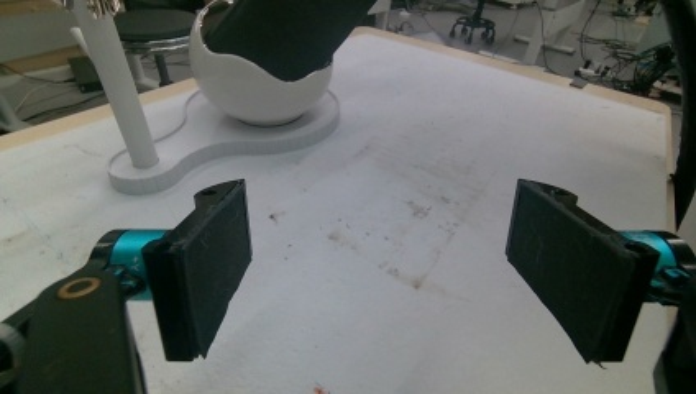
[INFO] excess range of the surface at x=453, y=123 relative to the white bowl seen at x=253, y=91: 11.2 cm
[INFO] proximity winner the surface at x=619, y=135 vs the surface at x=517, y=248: the surface at x=517, y=248
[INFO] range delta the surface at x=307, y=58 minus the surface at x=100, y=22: 10.3 cm
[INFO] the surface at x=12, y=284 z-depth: 21.7 cm
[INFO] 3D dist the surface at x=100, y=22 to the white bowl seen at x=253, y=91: 11.7 cm
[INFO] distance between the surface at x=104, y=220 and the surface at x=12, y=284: 6.4 cm
